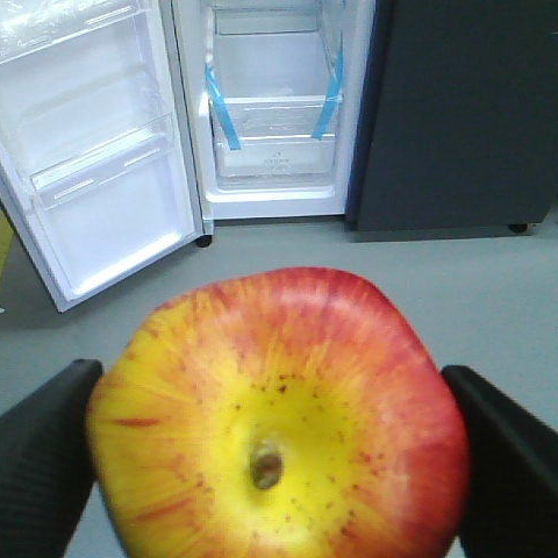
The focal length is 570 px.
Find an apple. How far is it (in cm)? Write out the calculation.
Position in the image: (273, 417)
Endpoints: (87, 412), (458, 412)
Size in pixels = 458 - 87 = 371 px
True size ≈ 6.4 cm
Depth = focal length · true size / size in pixels = 570 · 6.4 / 371 = 9.8 cm
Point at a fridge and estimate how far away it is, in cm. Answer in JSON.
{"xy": [124, 124], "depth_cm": 104.7}
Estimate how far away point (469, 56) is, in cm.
106.5
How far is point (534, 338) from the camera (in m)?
1.281
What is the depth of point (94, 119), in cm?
100.0
